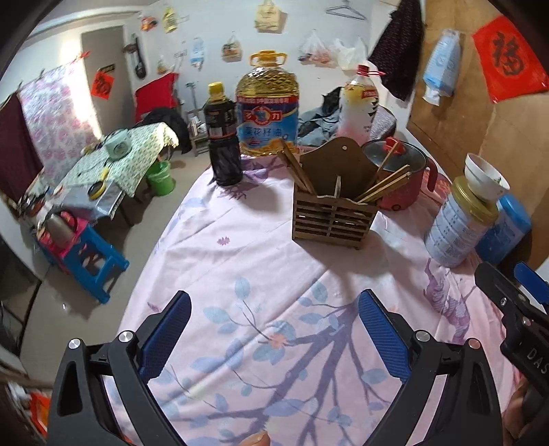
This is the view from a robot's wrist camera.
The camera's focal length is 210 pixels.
So how far away from us is pixel (x=244, y=355) in this picture?
Answer:
27.5 cm
What's the z-distance of pixel (x=345, y=75) from the camera?
Answer:
178.1 cm
Straight-line distance, pixel (x=345, y=75) to pixel (x=313, y=293)?
Answer:
246.7 cm
Distance, pixel (x=208, y=349) to pixel (x=364, y=117)?
Answer:
60.5 cm
whats closer to the camera pixel (x=237, y=71) or pixel (x=313, y=293)
Answer:
pixel (x=313, y=293)
Estimate the camera's range to pixel (x=433, y=241).
Answer:
38.0 cm
From this vantage point, how far off is pixel (x=364, y=117)?
Answer:
44.9 cm
